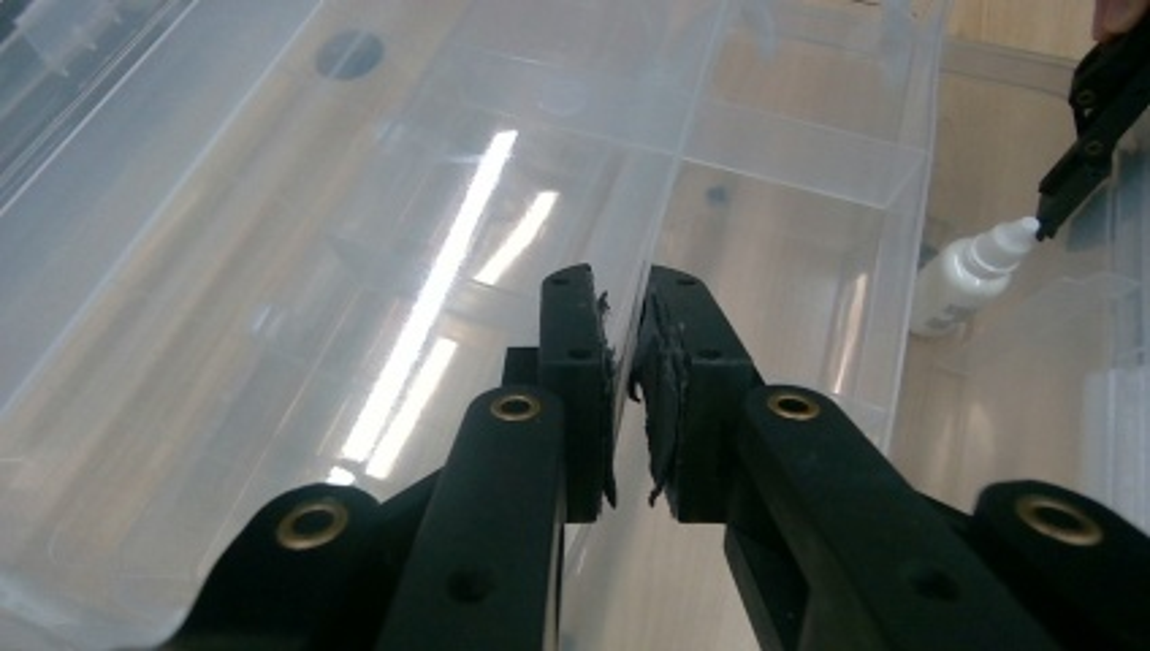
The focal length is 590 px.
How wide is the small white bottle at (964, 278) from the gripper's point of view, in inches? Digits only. 1.2
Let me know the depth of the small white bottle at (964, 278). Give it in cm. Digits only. 25.8
